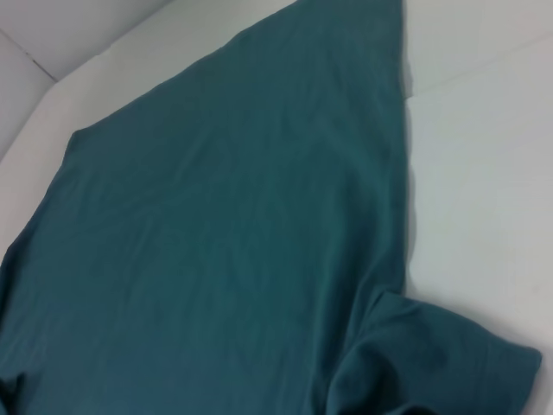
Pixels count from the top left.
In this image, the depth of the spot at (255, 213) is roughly 39.3 centimeters.
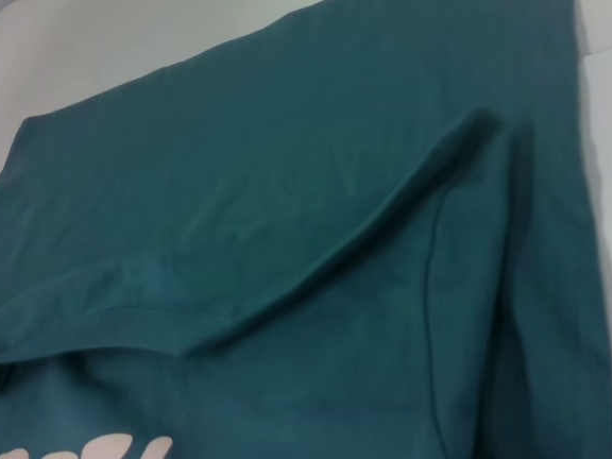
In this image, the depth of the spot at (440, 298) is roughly 27.6 centimeters.
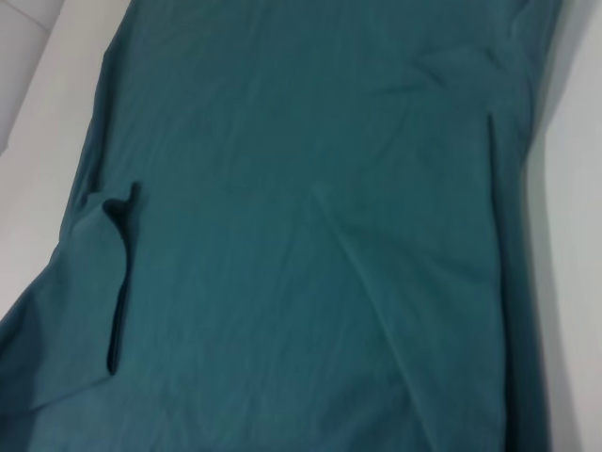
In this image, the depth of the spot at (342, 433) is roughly 24.1 centimeters.
